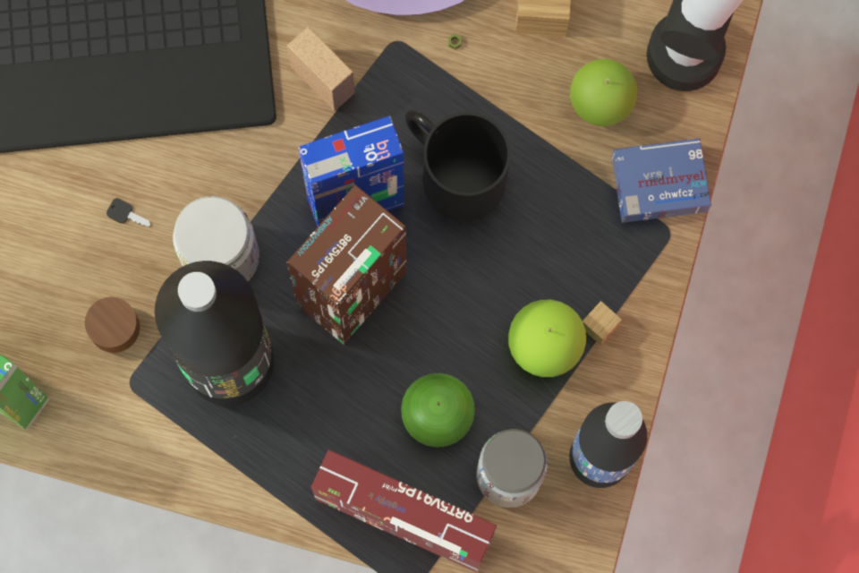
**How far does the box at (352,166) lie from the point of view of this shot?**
Estimated at 1.8 m.

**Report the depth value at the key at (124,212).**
2.0 m from the camera.

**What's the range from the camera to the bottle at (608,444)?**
1.8 m, roughly.

